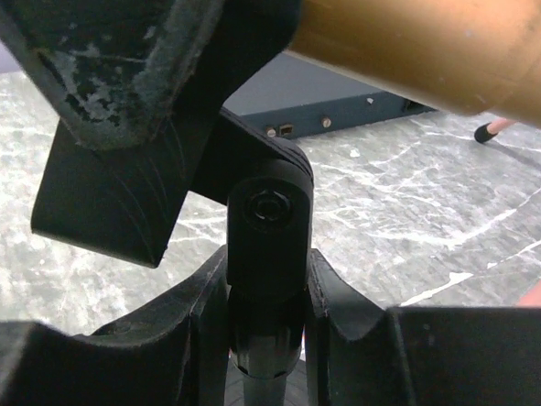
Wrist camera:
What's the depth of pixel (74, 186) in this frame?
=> 3 inches.
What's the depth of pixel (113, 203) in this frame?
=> 3 inches.
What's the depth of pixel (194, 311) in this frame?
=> 3 inches.
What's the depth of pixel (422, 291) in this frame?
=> 12 inches.
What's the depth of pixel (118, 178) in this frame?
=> 3 inches.
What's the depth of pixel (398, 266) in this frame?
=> 13 inches.
